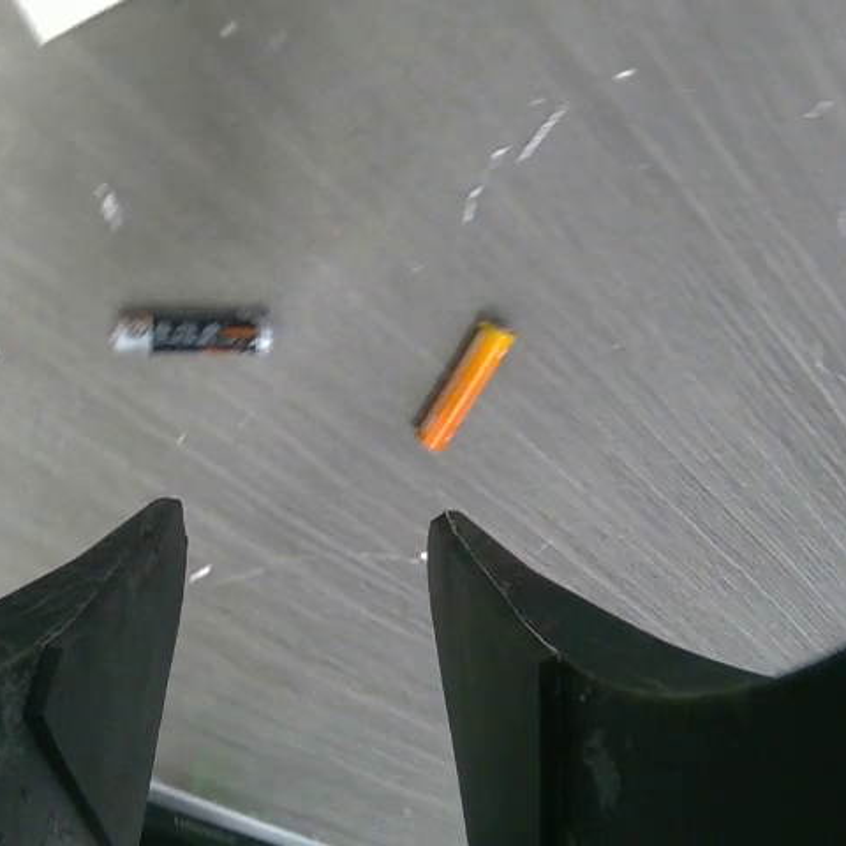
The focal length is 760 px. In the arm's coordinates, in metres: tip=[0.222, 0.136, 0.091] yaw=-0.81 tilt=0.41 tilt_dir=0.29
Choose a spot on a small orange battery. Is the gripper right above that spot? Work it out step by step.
Small orange battery: at (489, 344)
Going straight down, the gripper lands at: (258, 358)
Offset right in the image ≈ 0.068 m
Offset up in the image ≈ -0.001 m
Image right, in the arm's axes = (cos(yaw), sin(yaw)) = (cos(-0.81), sin(-0.81)) = (0.689, -0.724)
Image up, in the arm's axes = (-sin(yaw), cos(yaw)) = (0.724, 0.689)
Move = offset right * image right + offset up * image up = 0.068 * (0.689, -0.724) + (-0.001) * (0.724, 0.689) = (0.046, -0.050) m
Goal = tip + move = (0.222, 0.136) + (0.046, -0.050) = (0.268, 0.086) m
Length of the move = sqrt(0.046^2 + (-0.050)^2) = 0.068 m
Lined up (within 0.02 m)? 0.068 >= 0.02, so no
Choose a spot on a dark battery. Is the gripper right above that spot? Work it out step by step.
Dark battery: at (157, 330)
Going straight down, the gripper lands at: (258, 358)
Offset right in the image ≈ -0.026 m
Offset up in the image ≈ 0.009 m
Image right, in the arm's axes = (cos(yaw), sin(yaw)) = (cos(-0.81), sin(-0.81)) = (0.689, -0.724)
Image up, in the arm's axes = (-sin(yaw), cos(yaw)) = (0.724, 0.689)
Move = offset right * image right + offset up * image up = -0.026 * (0.689, -0.724) + 0.009 * (0.724, 0.689) = (-0.011, 0.025) m
Goal = tip + move = (0.222, 0.136) + (-0.011, 0.025) = (0.211, 0.161) m
Length of the move = sqrt((-0.011)^2 + 0.025^2) = 0.027 m
Lined up (within 0.02 m)? 0.027 >= 0.02, so no
